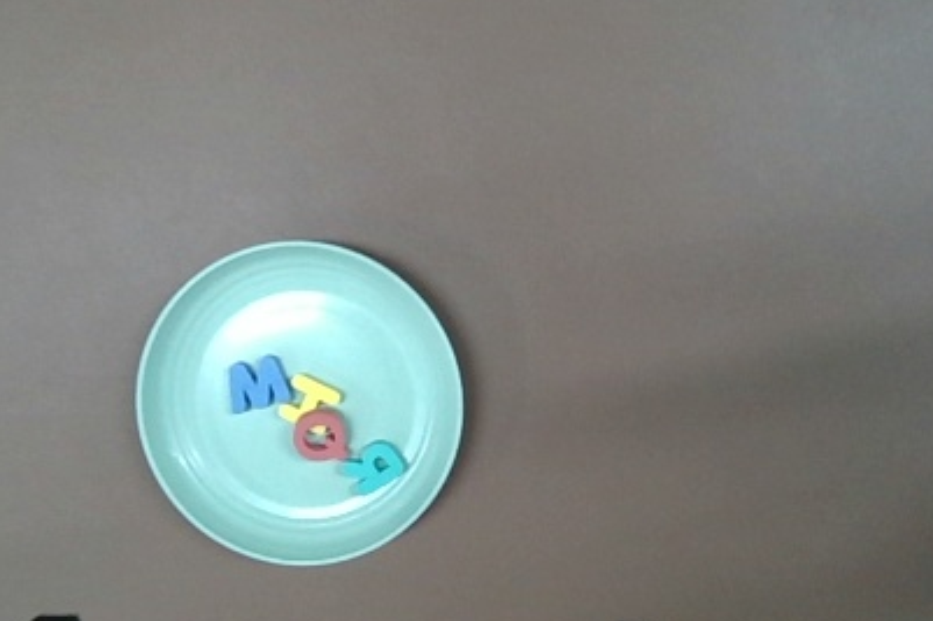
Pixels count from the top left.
The span of the mint green plate at 315,305 from edge to edge is 19.8 centimetres.
